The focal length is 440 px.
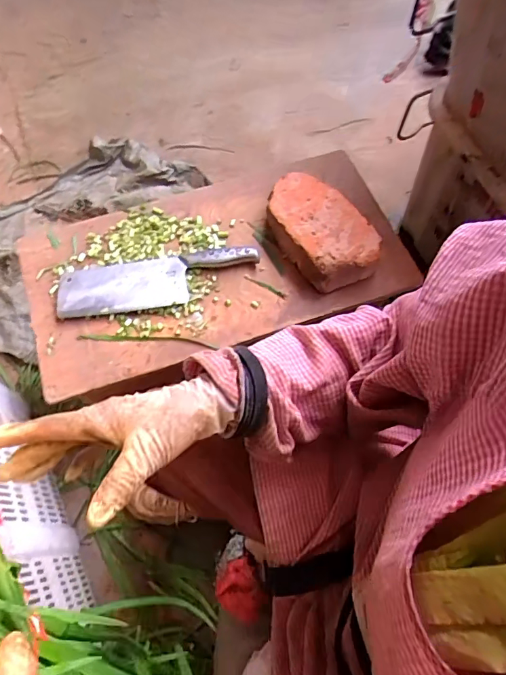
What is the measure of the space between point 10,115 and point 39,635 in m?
1.500

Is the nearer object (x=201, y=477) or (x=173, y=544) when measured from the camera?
(x=201, y=477)

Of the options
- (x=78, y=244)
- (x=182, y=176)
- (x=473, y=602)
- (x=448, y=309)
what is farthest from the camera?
(x=182, y=176)

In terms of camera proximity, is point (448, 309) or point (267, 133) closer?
point (448, 309)

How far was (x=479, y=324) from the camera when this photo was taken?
0.819 ft

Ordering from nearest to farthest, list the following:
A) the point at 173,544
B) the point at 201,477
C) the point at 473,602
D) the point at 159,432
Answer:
the point at 473,602 → the point at 159,432 → the point at 201,477 → the point at 173,544

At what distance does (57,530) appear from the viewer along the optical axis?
27.85 inches

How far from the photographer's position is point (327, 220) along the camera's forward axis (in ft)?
2.222

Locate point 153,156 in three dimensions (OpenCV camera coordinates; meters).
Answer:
(-0.267, -0.485, 1.185)

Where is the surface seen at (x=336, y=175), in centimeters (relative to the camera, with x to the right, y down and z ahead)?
(15.5, -30.0, 82.0)

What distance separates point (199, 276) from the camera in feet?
2.272

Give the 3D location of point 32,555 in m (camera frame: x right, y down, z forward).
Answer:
(-0.296, 0.292, 0.592)

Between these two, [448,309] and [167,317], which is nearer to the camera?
[448,309]

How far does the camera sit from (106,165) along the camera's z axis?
1.194 meters

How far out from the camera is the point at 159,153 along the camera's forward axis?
1241 mm

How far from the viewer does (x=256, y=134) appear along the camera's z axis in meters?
1.250

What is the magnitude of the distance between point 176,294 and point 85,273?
0.153 meters

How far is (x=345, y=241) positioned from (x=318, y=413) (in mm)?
353

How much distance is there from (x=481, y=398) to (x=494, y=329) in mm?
42

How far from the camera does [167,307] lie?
0.664 meters

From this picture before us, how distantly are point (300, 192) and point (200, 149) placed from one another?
668 mm

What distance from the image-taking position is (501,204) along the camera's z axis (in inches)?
28.34

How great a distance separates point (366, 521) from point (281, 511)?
8.5 centimetres
